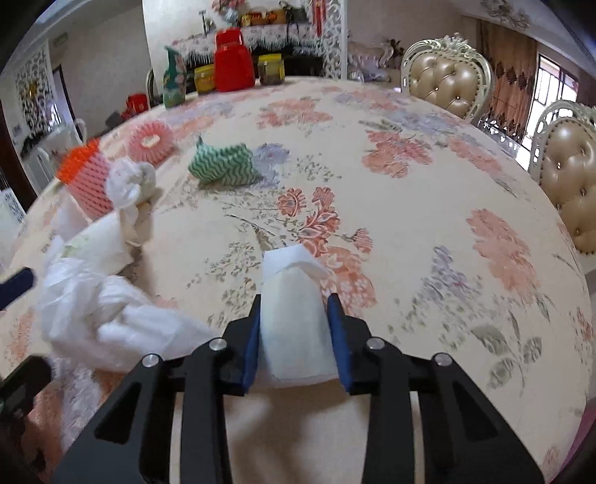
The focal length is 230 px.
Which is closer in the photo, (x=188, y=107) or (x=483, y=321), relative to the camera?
(x=483, y=321)

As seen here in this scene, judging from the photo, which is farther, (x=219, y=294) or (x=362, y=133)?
(x=362, y=133)

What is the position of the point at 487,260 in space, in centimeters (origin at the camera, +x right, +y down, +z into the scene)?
(16.7, 1.4, 15.1)

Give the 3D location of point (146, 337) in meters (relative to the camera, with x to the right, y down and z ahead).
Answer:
(-0.075, 0.046, 0.090)

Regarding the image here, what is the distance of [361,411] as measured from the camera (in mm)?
95

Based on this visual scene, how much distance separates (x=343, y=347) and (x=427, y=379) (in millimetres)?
34

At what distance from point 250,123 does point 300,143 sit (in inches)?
5.57

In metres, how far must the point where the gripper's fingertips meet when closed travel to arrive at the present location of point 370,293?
0.05

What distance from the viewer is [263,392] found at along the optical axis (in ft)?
0.35

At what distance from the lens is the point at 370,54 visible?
7.220 feet

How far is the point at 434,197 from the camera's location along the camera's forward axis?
20.8 centimetres

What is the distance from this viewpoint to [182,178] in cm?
25.6

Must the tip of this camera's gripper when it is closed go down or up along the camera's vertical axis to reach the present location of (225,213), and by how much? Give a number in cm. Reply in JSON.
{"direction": "up", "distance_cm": 6.6}

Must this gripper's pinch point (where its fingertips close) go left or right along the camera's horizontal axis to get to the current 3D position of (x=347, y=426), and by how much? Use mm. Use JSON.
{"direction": "right", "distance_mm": 25}

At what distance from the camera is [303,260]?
0.372 ft

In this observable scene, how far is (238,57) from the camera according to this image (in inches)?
20.94

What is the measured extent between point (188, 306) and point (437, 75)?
127.0 cm

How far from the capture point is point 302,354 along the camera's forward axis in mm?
89

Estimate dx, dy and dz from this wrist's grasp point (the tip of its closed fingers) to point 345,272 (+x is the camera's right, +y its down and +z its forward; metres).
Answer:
(0.032, -0.018, 0.026)

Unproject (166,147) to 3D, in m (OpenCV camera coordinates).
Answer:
(-0.206, -0.154, 0.295)

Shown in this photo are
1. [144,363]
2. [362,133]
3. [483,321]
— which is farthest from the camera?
[362,133]

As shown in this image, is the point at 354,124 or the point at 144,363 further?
the point at 354,124

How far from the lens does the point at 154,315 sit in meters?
0.10

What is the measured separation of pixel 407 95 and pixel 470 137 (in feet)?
1.04

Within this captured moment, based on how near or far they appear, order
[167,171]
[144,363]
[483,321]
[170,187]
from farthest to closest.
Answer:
1. [167,171]
2. [170,187]
3. [483,321]
4. [144,363]

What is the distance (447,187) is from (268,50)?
8.421 feet

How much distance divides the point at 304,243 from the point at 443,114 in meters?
0.58
